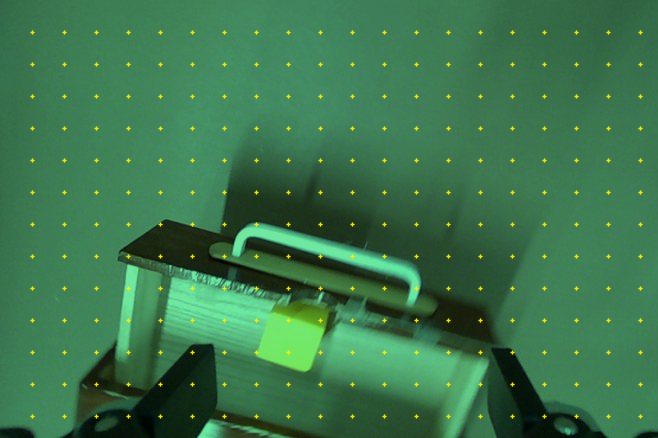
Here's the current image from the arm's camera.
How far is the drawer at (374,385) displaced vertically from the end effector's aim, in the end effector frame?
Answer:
17.5 cm down
